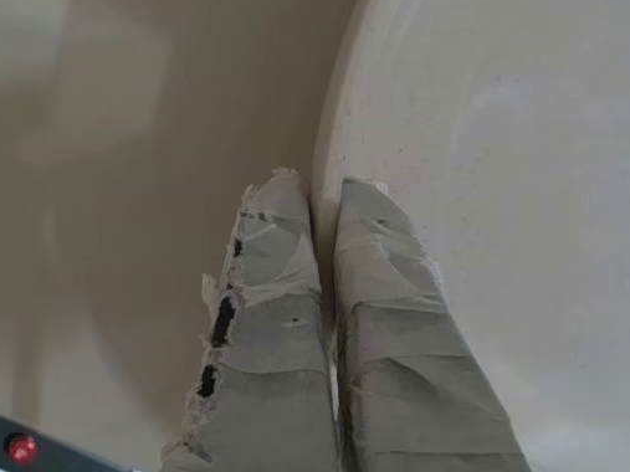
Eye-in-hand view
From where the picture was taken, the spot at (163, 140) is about seven inches away.
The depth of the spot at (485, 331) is seven inches.
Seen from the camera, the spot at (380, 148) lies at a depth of six inches.
